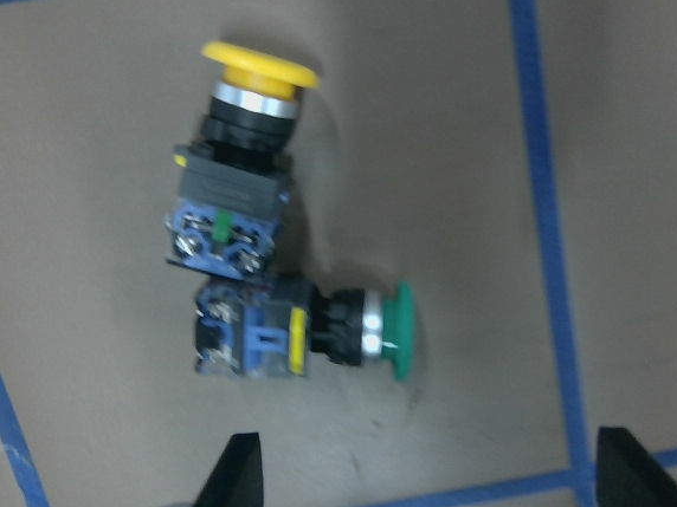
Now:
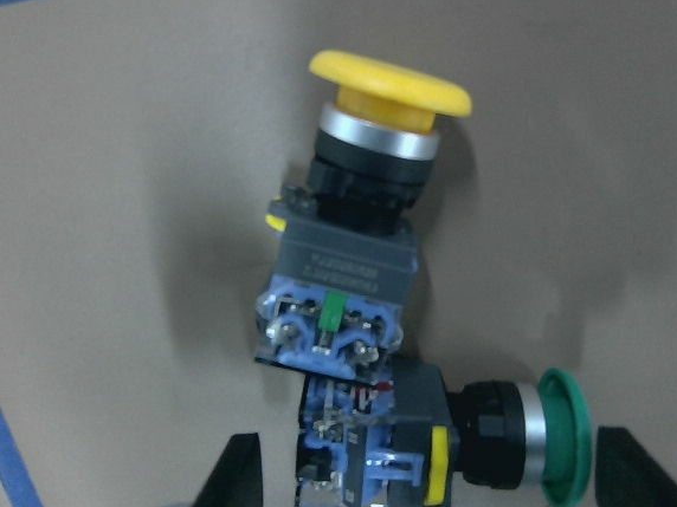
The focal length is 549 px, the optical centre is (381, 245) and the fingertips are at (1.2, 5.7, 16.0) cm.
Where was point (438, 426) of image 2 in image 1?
[295, 307]
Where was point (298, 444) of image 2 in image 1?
[198, 323]
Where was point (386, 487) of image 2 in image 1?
[265, 359]
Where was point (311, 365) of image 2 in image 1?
[208, 267]
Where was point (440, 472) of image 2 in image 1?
[298, 341]
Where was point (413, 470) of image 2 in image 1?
[280, 343]
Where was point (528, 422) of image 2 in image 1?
[367, 311]
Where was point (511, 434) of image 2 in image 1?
[353, 317]
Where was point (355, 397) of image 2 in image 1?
[242, 293]
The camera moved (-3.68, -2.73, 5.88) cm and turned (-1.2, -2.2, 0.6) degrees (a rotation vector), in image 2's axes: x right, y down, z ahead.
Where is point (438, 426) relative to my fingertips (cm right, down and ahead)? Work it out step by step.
Same point in image 1: (295, 307)
Lens distortion: small
Corrected for the turn = (295, 307) rotated by (1.2, 2.2, -0.6) degrees = (317, 296)
Parallax in y = 296 - 426 = -130 px
Pixels from centre = 296 - 245 = 51 px
Depth = (focal length · move down - pixels from centre · move ahead) / parallax = (549 · (-2.73) - 51 · 5.88) / (-130) = (-1498.77 - 299.88) / (-130) = -1798.65 / (-130) = 13.8 cm
Right of the camera = (x - centre x) · depth / focal length = (438 - 381) · 13.8 / 549 = 1.4 cm
Down from the camera = (y - centre y) · depth / focal length = (426 - 245) · 13.8 / 549 = 4.5 cm
From the fingertips = (right, down, depth) - fingertips = (1.4, 4.5, 13.8) - (1.2, 5.7, 16.0) = (0.2, -1.2, -2.2) cm
If I closed now, would that point be between the fingertips? maybe
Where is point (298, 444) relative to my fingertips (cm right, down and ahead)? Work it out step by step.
Same point in image 1: (198, 323)
Lens distortion: small
Corrected for the turn = (198, 323) rotated by (1.2, 2.2, -0.6) degrees = (222, 312)
Parallax in y = 312 - 444 = -132 px
Pixels from centre = 312 - 245 = 67 px
Depth = (focal length · move down - pixels from centre · move ahead) / parallax = (549 · (-2.73) - 67 · 5.88) / (-132) = (-1498.77 - 393.96) / (-132) = -1892.73 / (-132) = 14.3 cm
Right of the camera = (x - centre x) · depth / focal length = (298 - 381) · 14.3 / 549 = -2.2 cm
Down from the camera = (y - centre y) · depth / focal length = (444 - 245) · 14.3 / 549 = 5.2 cm
From the fingertips = (right, down, depth) - fingertips = (-2.2, 5.2, 14.3) - (1.2, 5.7, 16.0) = (-3.4, -0.5, -1.7) cm
If I closed now, would that point be between the fingertips? maybe
